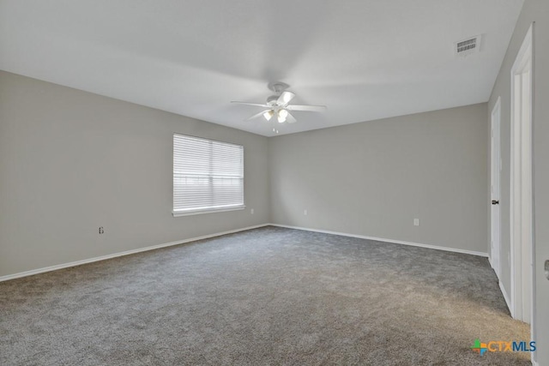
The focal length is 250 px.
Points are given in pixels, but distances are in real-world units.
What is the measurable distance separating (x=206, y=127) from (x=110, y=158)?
1979 mm

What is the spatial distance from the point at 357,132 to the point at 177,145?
3.67 m

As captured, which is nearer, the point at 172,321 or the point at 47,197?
the point at 172,321

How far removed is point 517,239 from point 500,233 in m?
0.82

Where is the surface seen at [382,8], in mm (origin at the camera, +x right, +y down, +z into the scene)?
(815, -1325, 1908)

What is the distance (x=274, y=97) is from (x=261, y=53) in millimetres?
906

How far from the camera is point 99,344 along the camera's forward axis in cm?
180

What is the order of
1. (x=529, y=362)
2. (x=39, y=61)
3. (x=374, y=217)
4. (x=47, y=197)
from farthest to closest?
(x=374, y=217)
(x=47, y=197)
(x=39, y=61)
(x=529, y=362)

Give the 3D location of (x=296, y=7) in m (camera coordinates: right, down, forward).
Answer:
(0.17, -1.33, 1.91)

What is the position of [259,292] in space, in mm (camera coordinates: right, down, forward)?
(-158, 1155, 2650)

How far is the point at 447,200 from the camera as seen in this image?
437 cm

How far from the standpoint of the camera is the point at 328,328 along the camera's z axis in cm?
198

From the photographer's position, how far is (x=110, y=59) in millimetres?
2729

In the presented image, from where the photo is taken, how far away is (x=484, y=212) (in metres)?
4.04

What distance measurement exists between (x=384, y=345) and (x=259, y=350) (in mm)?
879

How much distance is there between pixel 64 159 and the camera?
3484 millimetres

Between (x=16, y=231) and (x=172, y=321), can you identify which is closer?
(x=172, y=321)

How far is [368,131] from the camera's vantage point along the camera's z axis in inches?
205

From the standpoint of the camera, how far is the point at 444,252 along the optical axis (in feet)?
13.8

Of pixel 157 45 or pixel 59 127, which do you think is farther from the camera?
pixel 59 127

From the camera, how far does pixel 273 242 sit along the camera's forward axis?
491 centimetres

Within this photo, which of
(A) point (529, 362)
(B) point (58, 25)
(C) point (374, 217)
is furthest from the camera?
(C) point (374, 217)

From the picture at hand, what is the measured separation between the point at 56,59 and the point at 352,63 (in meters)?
3.24
